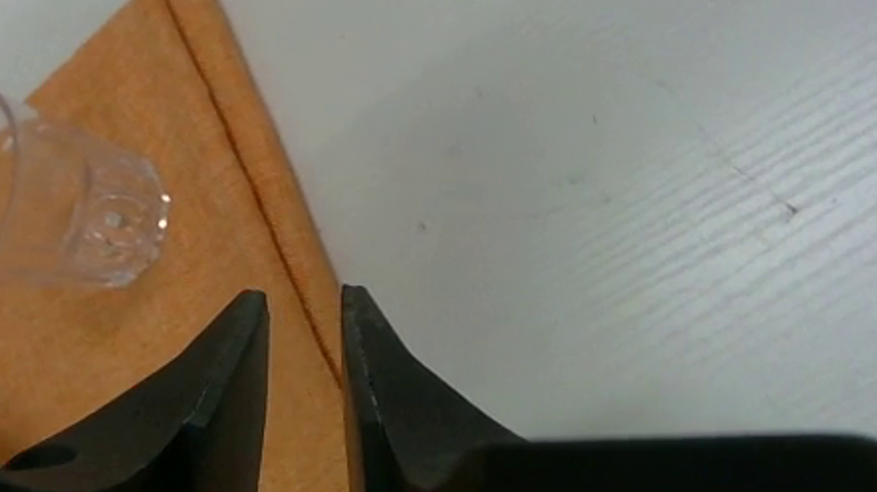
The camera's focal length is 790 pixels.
With respect to the gripper tips, the lateral displacement of the orange placemat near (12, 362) is 6 in to the left.
Measured from the camera, the orange placemat is 16 in away.
